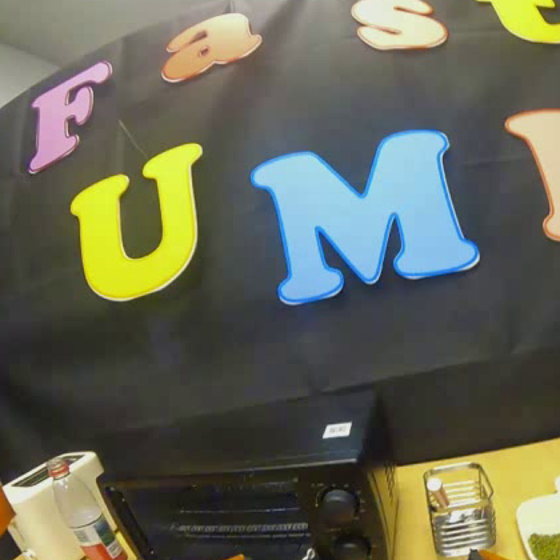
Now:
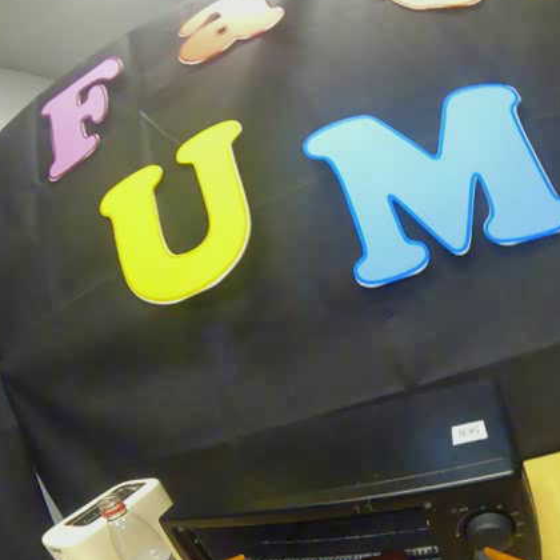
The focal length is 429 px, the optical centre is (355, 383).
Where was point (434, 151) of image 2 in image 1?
[361, 190]
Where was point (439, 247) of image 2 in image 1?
[353, 275]
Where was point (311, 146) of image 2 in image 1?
[258, 175]
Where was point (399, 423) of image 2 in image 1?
[292, 420]
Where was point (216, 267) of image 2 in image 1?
[164, 274]
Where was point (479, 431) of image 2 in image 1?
[345, 429]
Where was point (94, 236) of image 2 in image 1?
[61, 231]
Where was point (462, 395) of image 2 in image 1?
[345, 401]
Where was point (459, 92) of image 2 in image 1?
[395, 136]
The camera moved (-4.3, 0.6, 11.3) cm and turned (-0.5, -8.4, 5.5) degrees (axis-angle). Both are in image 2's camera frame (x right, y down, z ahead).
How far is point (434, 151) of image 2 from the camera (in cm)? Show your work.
Match in image 1: (361, 190)
Lens distortion: too large to triangulate
Depth by eye: about 53.3 cm
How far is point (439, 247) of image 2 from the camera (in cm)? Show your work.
Match in image 1: (353, 275)
Lens distortion: too large to triangulate
Depth by eye: about 57.1 cm
